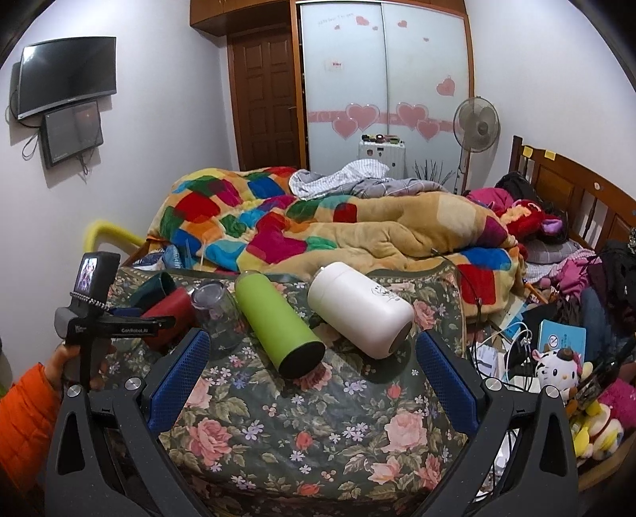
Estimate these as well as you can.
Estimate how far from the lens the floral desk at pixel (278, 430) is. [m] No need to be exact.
0.24
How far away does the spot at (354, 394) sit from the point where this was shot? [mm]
272
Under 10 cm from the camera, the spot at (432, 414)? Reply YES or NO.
NO.
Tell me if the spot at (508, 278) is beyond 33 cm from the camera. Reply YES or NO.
YES.
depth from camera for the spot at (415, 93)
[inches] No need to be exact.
62
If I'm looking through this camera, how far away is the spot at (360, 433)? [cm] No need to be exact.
23
